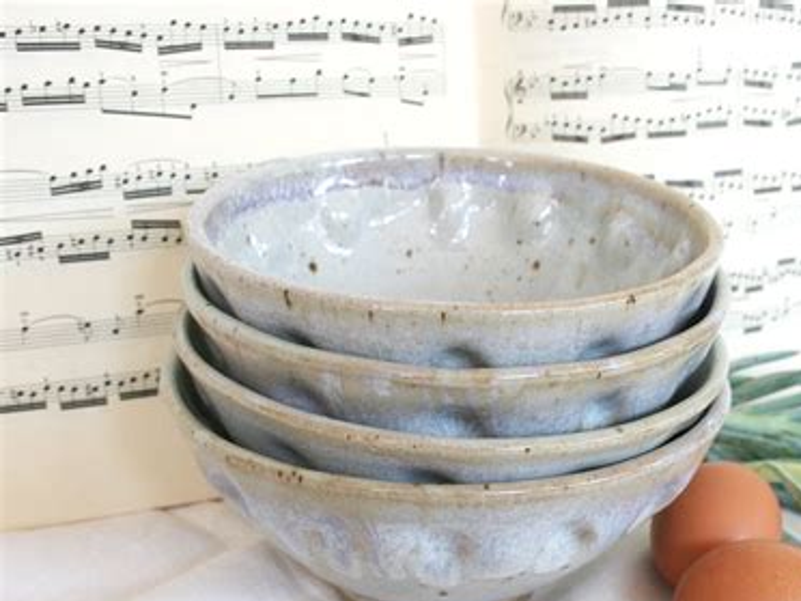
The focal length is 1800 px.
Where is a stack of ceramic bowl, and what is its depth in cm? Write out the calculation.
Location: (446, 367)
Opposite edges: (171, 371), (722, 362)
Span in pixels = sqrt((722 - 171)**2 + (371 - 362)**2) = 551 px
Physical span ~ 16.0 cm
Distance from the camera = focal length * physical span / span in pixels = 1800 * 16.0 / 551 = 52.3 cm
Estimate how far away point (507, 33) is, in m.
0.659
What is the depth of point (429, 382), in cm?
49.2
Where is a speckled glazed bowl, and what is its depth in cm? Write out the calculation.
Location: (440, 524)
Opposite edges: (207, 477), (672, 498)
Span in pixels = sqrt((672 - 207)**2 + (498 - 477)**2) = 465 px
Physical span ~ 13.5 cm
Distance from the camera = focal length * physical span / span in pixels = 1800 * 13.5 / 465 = 52.3 cm
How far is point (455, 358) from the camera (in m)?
0.504
